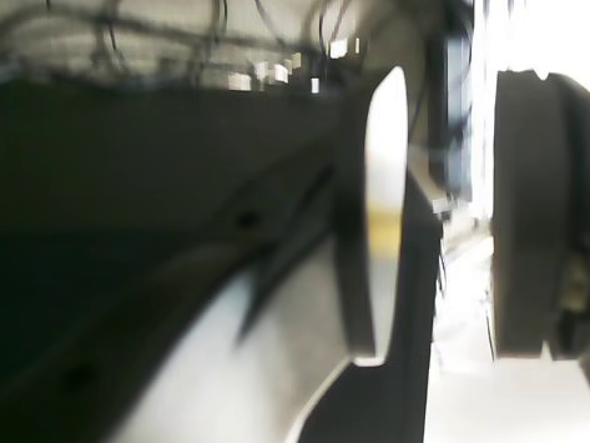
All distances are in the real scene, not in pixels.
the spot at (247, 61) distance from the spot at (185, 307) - 769 mm.
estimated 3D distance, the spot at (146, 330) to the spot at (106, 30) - 797 mm.
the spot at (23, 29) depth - 815 mm.
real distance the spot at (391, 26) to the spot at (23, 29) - 402 mm.
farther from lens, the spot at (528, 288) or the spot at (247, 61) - The spot at (247, 61).
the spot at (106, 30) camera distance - 812 mm.
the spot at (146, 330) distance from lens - 71 mm.
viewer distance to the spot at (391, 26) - 797 mm.
